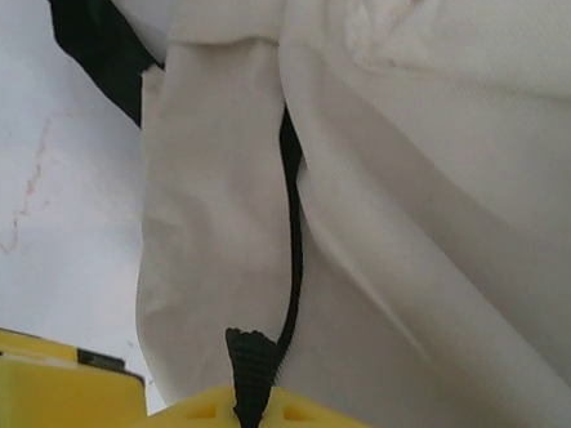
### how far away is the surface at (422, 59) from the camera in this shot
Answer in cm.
About 17.8 cm from the camera.

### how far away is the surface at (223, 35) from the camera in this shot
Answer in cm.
About 21.4 cm from the camera.

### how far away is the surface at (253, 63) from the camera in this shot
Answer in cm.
About 21.1 cm from the camera.

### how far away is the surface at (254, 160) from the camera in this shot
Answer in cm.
About 20.6 cm from the camera.

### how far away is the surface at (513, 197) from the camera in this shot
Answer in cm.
About 16.4 cm from the camera.

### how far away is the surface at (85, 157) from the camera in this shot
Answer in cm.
About 25.4 cm from the camera.

